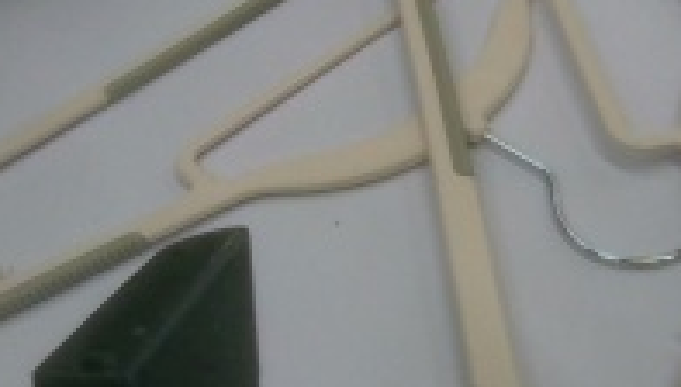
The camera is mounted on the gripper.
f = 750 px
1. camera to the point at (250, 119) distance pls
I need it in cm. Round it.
I'd say 27 centimeters.
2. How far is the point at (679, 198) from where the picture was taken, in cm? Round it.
The point at (679, 198) sits about 21 centimeters away.
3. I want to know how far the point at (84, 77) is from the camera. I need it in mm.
312 millimeters from the camera.
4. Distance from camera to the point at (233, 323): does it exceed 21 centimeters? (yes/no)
No.
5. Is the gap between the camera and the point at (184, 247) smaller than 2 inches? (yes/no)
No.
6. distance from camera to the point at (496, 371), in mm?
Depth: 187 millimeters.
